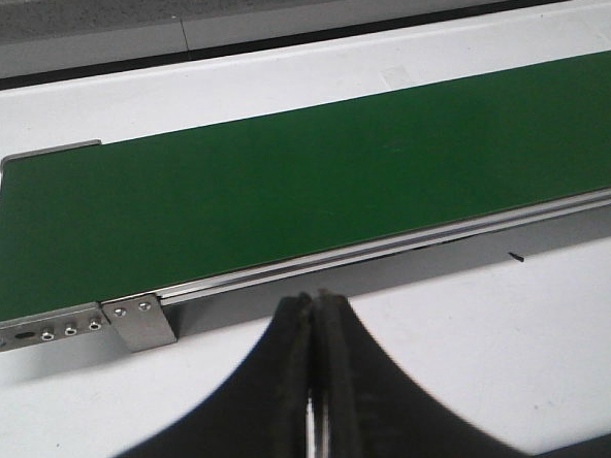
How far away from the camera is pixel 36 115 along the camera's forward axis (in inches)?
21.51

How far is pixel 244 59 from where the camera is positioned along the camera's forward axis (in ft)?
1.96

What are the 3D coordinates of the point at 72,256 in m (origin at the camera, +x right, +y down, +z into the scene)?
(-0.157, 0.018, 0.347)

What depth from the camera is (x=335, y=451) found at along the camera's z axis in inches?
2.95

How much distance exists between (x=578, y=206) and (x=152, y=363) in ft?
1.09

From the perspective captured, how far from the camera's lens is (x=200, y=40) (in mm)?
585

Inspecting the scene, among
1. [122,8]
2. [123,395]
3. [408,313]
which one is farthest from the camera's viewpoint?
[122,8]

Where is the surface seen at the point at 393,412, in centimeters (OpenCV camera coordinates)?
(1.2, 2.6, 7.2)

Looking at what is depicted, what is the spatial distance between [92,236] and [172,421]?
5.42 inches

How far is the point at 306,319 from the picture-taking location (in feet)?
0.36

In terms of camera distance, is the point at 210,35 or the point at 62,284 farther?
the point at 210,35

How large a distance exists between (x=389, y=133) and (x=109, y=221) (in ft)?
0.74

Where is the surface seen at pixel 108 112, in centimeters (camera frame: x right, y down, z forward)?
(-21.1, -12.5, 54.5)

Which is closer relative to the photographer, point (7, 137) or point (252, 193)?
point (252, 193)

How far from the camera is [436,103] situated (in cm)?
43.1

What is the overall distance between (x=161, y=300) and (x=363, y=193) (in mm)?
160

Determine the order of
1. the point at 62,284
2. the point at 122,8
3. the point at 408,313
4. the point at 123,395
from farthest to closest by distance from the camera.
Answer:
the point at 122,8 > the point at 408,313 > the point at 123,395 > the point at 62,284

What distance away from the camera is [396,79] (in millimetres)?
565

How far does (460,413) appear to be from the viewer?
0.34 metres

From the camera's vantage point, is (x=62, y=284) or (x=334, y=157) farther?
(x=334, y=157)

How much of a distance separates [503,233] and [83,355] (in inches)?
13.64

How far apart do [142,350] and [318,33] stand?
0.42 meters

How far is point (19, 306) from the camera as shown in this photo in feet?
1.06
